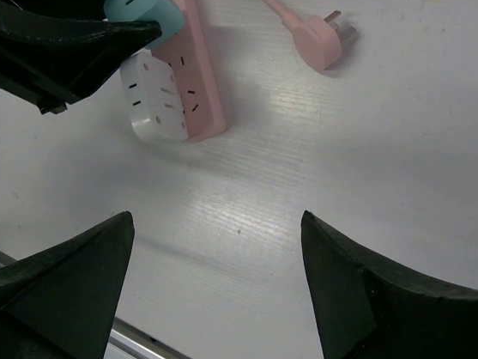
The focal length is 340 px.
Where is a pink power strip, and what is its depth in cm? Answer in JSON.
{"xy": [184, 51], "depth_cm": 28.4}
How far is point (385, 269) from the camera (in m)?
0.08
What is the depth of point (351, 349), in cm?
8.6
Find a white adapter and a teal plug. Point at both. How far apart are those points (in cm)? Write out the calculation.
White adapter: at (156, 113), depth ≈ 24.2 cm
Teal plug: at (141, 0), depth ≈ 23.1 cm
Offset across the image ≈ 7.7 cm
Depth offset = 24.2 - 23.1 = 1.1 cm
Total distance = √(offset across the image² + depth offset²) = √(7.7² + 1.1²) = 7.8 cm
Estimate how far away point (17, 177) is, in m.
0.43
